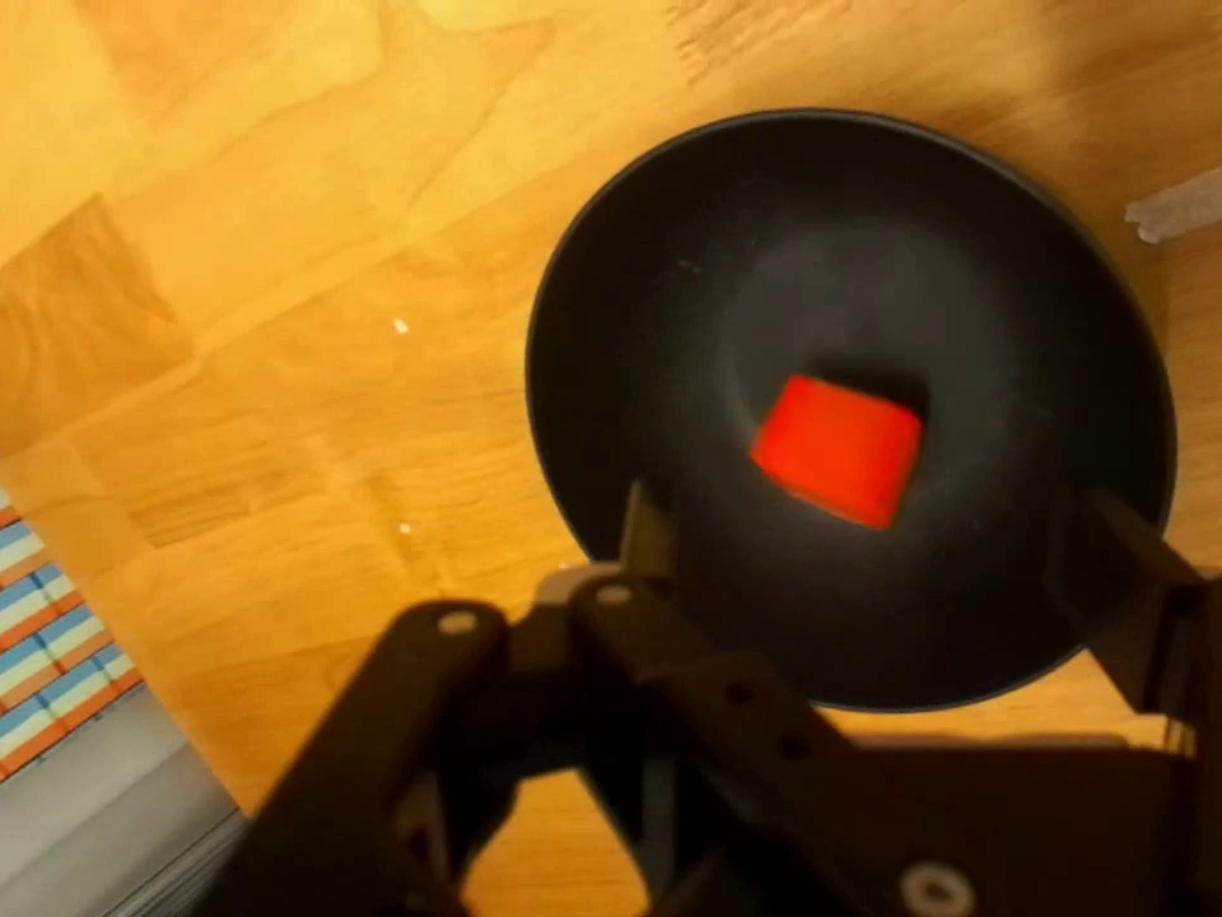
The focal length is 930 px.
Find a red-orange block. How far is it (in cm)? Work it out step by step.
Pixel: (842, 448)
Opposite edges: (766, 419), (909, 477)
Span in the image = sqrt((909 - 766)^2 + (477 - 419)^2) = 154 px
True span: about 4.3 cm
Depth = focal length * true span / span in the image = 930 * 4.3 / 154 = 26.0 cm
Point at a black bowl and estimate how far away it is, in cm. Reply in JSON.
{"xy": [970, 293], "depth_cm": 27.3}
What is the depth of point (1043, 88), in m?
0.243
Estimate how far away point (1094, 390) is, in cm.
24.9
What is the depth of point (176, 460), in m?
0.457
